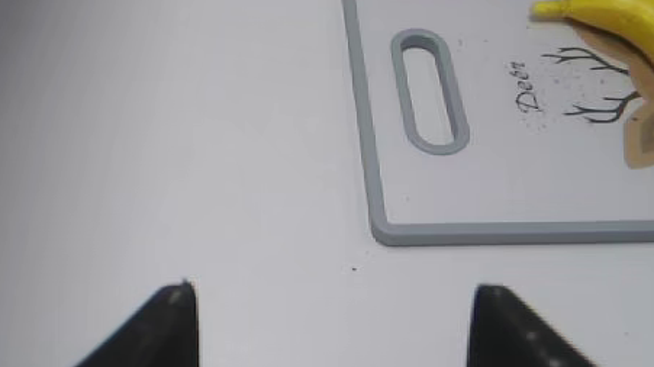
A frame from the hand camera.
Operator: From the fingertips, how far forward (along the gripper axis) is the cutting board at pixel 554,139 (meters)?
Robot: Looks like 0.316 m.
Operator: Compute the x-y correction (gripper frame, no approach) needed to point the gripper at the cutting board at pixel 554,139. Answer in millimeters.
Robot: It's 141 mm right and 77 mm down in the gripper's frame.
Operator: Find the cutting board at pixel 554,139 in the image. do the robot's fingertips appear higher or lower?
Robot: The robot's fingertips are lower in the image.
